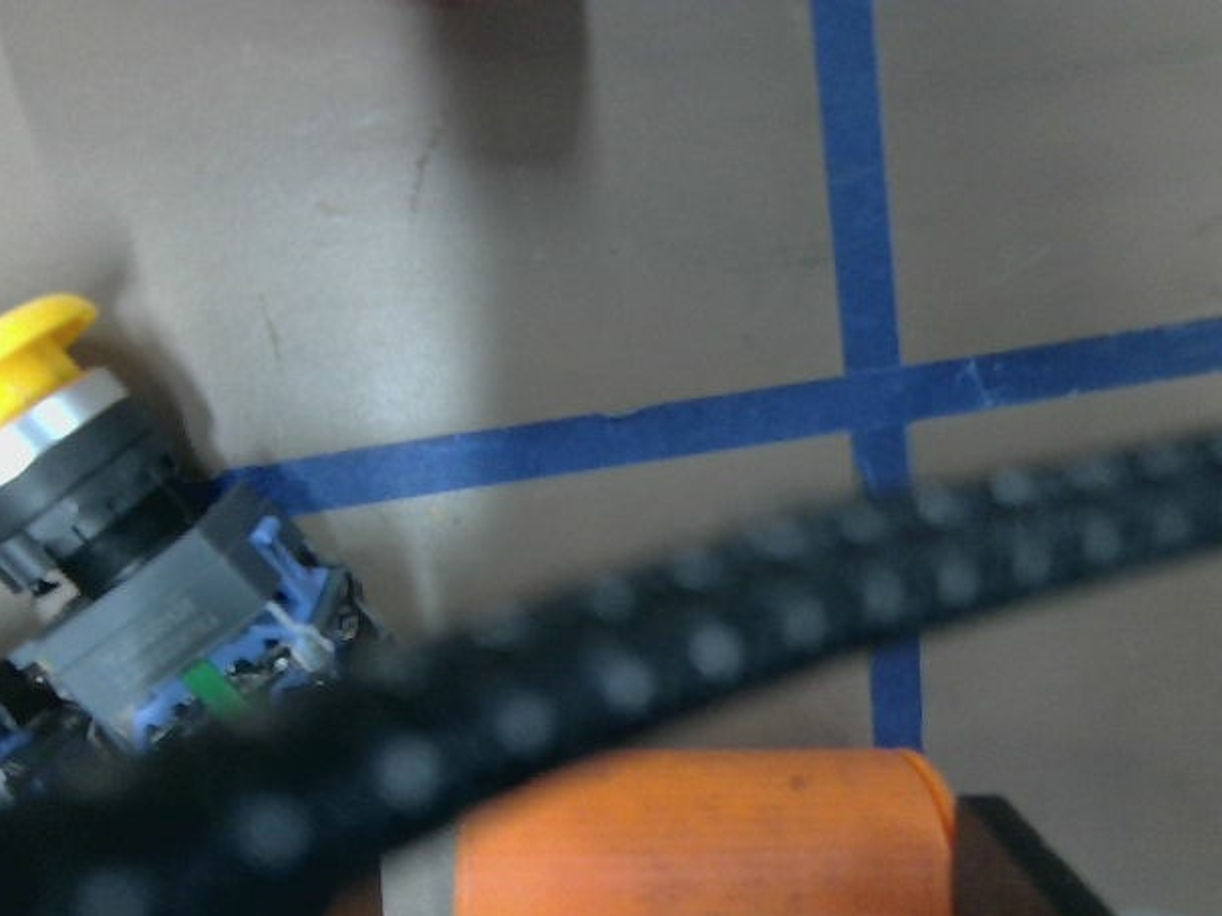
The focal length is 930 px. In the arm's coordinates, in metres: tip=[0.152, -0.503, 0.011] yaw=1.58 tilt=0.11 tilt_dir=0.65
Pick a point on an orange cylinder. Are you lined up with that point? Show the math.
Orange cylinder: pixel (633, 856)
Going straight down, the gripper lands at: (655, 821)
Offset right in the image ~ -0.006 m
Offset up in the image ~ 0.006 m (as if seen from straight overhead; perspective puts the point's pixel below the landing spot)
Image right, in the arm's axes = (cos(yaw), sin(yaw)) = (cos(1.58), sin(1.58)) = (-0.009, 1.000)
Image up, in the arm's axes = (-sin(yaw), cos(yaw)) = (-1.000, -0.009)
Move = offset right * image right + offset up * image up = -0.006 * (-0.009, 1.000) + 0.006 * (-1.000, -0.009) = (-0.006, -0.006) m
New position = tip + move = (0.152, -0.503) + (-0.006, -0.006) = (0.146, -0.509) m
Length of the move = sqrt((-0.006)**2 + (-0.006)**2) = 0.008 m
Lined up (within 0.02 m)? 0.008 < 0.02, so yes
